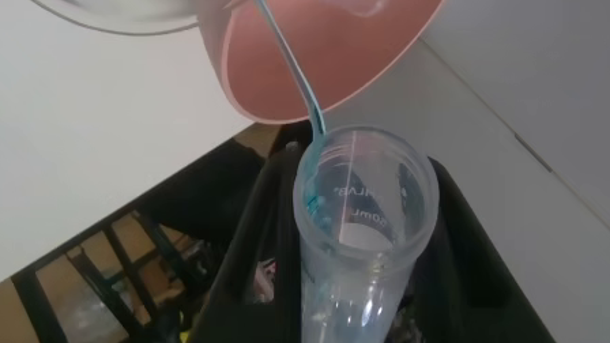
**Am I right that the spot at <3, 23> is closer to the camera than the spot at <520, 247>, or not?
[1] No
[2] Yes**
2

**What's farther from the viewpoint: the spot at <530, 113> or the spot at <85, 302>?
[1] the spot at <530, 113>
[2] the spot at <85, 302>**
2

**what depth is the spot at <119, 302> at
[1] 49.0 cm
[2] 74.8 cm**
2

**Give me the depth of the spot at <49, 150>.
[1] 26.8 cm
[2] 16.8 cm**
1

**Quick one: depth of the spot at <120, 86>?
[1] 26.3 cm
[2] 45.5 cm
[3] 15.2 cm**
1

